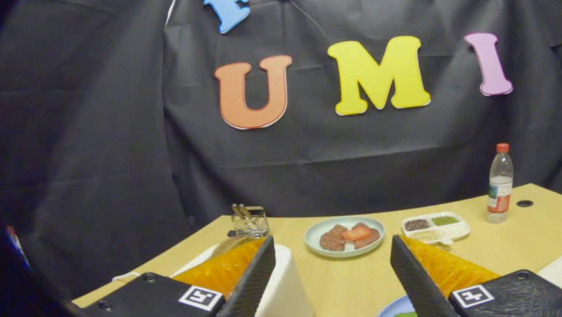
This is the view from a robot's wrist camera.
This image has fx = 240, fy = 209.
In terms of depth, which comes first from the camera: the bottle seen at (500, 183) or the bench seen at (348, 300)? bench
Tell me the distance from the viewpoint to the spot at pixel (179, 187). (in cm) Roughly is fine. 94
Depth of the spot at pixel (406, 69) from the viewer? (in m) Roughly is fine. 0.72
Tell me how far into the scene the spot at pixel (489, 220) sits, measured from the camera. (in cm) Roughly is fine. 42
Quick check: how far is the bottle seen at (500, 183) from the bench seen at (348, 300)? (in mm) 461
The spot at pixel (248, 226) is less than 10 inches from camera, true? no
